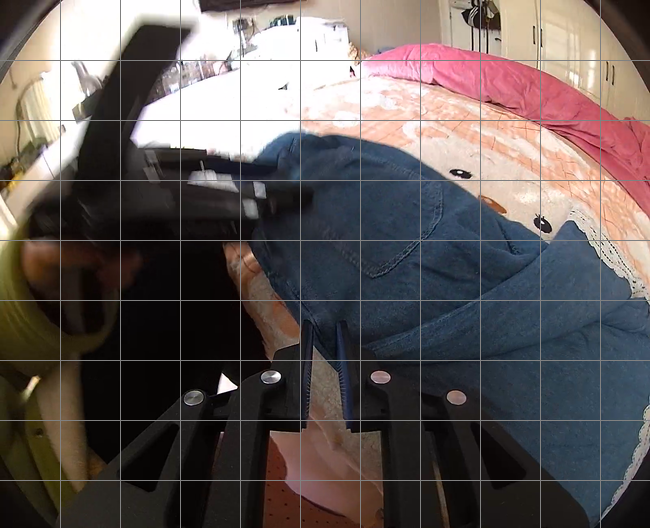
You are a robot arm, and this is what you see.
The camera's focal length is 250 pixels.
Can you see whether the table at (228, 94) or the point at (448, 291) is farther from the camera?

table at (228, 94)

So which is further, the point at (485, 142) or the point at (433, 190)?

point at (485, 142)

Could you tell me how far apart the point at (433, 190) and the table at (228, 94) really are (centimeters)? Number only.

135.1

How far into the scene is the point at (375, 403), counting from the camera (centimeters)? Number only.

6.5

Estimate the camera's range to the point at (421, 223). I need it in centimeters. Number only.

15.8

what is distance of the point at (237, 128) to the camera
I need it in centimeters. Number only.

42.5

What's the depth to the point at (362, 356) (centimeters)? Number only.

8.8

